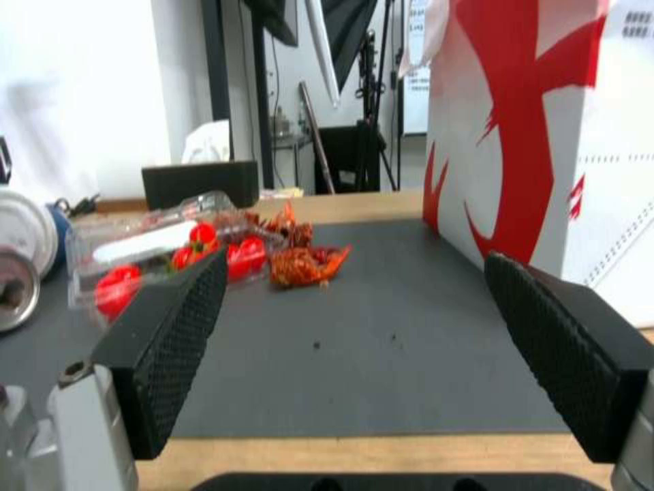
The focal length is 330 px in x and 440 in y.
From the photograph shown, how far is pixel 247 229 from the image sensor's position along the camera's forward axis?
1.458ft

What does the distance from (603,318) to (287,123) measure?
1.991 meters

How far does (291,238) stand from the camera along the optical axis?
0.440 meters

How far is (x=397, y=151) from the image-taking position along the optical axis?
8.405 feet

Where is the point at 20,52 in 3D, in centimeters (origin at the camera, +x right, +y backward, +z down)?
(-73.4, -78.4, -34.7)

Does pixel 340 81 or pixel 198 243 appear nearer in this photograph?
pixel 198 243

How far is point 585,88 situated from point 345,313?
21.3cm

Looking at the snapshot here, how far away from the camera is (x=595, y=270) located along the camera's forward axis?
0.236 meters

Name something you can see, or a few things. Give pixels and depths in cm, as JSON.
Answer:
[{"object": "white-lidded cup", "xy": [24, 228], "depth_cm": 38.3}]

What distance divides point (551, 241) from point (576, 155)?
0.049 metres

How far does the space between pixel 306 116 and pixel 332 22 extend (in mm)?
1539

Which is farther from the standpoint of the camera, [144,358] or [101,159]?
[101,159]

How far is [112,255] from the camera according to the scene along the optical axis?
1.316 feet

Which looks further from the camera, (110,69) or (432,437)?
(110,69)

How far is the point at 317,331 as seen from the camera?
278 mm

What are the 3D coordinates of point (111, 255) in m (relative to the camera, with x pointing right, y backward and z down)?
(-0.265, -0.401, 0.009)

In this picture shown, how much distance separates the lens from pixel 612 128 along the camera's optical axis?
21.7 centimetres

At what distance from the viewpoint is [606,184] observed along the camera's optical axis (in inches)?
8.83
